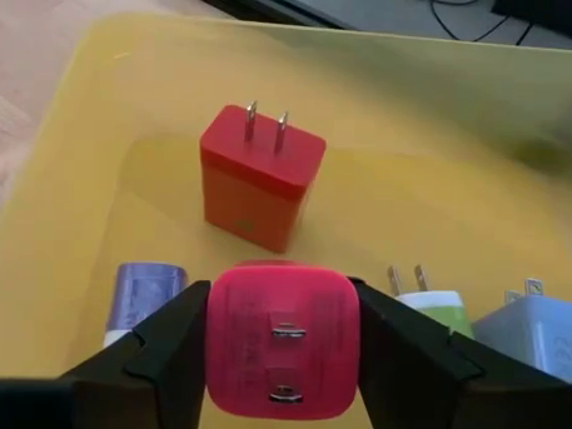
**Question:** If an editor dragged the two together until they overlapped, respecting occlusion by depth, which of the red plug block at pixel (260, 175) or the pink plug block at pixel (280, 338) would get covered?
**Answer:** the red plug block

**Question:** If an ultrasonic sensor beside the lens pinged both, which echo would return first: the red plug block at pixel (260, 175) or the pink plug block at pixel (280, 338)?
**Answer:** the pink plug block

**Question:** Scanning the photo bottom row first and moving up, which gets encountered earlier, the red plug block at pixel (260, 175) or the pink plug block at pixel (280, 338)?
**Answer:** the pink plug block

